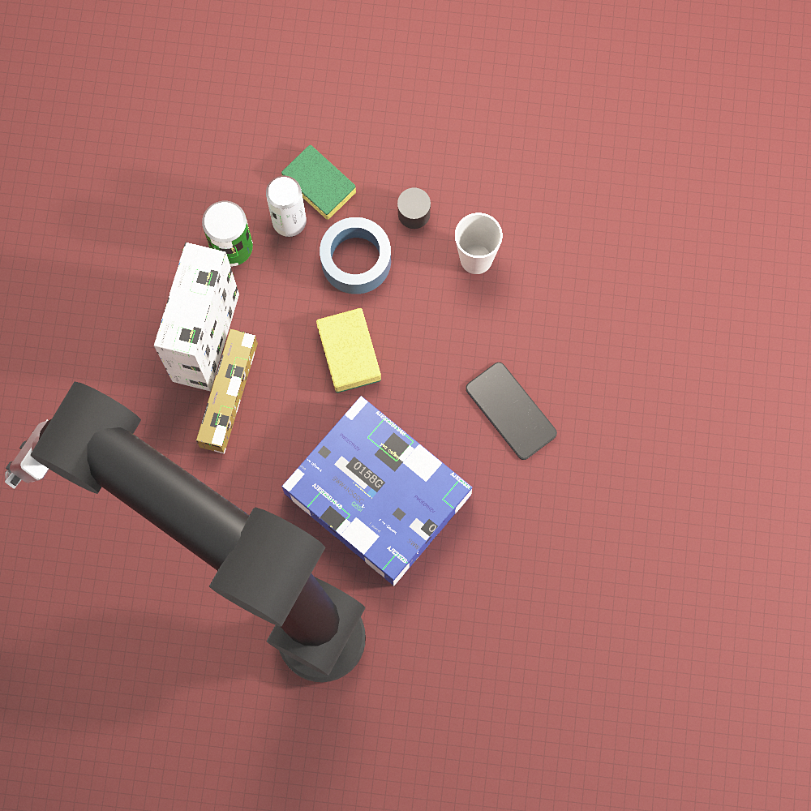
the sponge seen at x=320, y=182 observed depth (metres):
2.8
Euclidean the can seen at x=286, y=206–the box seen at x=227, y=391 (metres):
0.3
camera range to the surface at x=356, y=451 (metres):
2.7
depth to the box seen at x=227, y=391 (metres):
2.7
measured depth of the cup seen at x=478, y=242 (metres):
2.8
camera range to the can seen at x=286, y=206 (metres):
2.7
